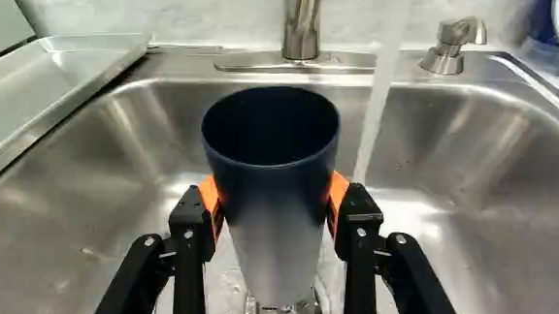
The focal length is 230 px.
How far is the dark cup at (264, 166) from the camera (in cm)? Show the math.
Physical span ≈ 14.5 cm
Opposite edges: (249, 288), (275, 86)
Apparent span = √((275 − 249)² + (288 − 86)²) = 204 px
Depth = focal length × physical span / apparent span = 230 × 14.5 / 204 = 16.3 cm
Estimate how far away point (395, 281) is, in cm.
11.2
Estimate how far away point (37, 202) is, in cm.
23.1
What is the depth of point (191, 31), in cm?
41.0
